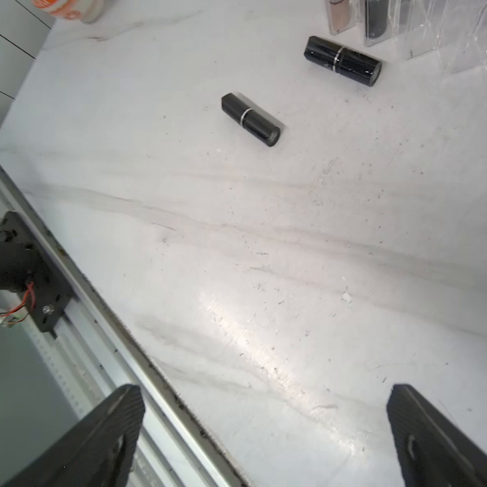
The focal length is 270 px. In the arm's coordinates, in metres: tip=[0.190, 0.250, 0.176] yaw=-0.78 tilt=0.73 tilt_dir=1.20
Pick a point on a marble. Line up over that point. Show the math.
Marble: pixel (244, 187)
Going straight down, the gripper lands at: (327, 340)
Gap right in the image ≈ -0.083 m
Gap up in the image ≈ 0.145 m
Image right, in the arm's axes = (cos(yaw), sin(yaw)) = (cos(-0.78), sin(-0.78)) = (0.711, -0.703)
Image up, in the arm's axes = (-sin(yaw), cos(yaw)) = (0.703, 0.711)
Move = gap right * image right + gap up * image up = -0.083 * (0.711, -0.703) + 0.145 * (0.703, 0.711) = (0.043, 0.161) m
Target = tip + move = (0.190, 0.250) + (0.043, 0.161) = (0.233, 0.411) m
Distance to move = sqrt(0.043^2 + 0.161^2) = 0.167 m
Lined up to begin with (within 0.02 m)? 0.167 >= 0.02, so no
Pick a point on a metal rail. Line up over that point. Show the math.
Metal rail: pixel (128, 357)
Going straight down, the gripper lands at: (327, 340)
Gap right in the image ≈ -0.234 m
Gap up in the image ≈ -0.031 m
Image right, in the arm's axes = (cos(yaw), sin(yaw)) = (cos(-0.78), sin(-0.78)) = (0.711, -0.703)
Image up, in the arm's axes = (-sin(yaw), cos(yaw)) = (0.703, 0.711)
Move = gap right * image right + gap up * image up = -0.234 * (0.711, -0.703) + (-0.031) * (0.703, 0.711) = (-0.188, 0.142) m
Target = tip + move = (0.190, 0.250) + (-0.188, 0.142) = (0.002, 0.392) m
Distance to move = sqrt((-0.188)^2 + 0.142^2) = 0.236 m
Lined up to begin with (within 0.02 m)? 0.236 >= 0.02, so no
